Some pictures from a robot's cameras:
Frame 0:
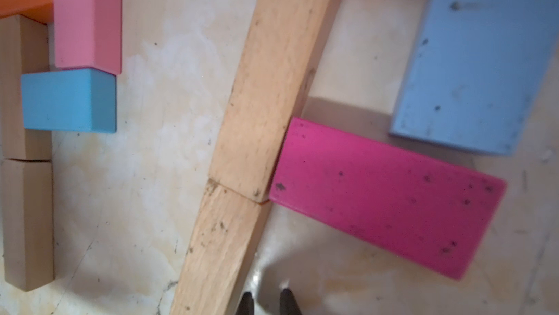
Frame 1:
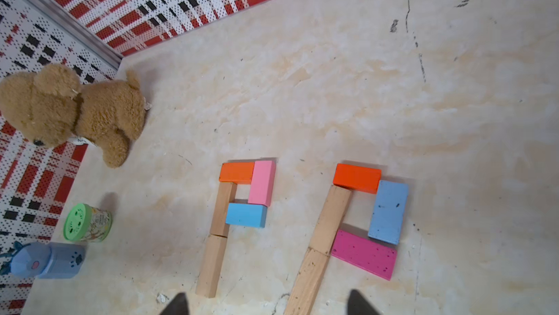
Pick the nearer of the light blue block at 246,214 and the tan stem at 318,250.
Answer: the tan stem
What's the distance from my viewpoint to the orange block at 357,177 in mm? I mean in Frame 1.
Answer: 273 millimeters
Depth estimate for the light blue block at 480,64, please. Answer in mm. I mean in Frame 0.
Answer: 59 millimeters
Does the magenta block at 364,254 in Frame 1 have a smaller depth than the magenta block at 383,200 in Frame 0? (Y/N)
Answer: N
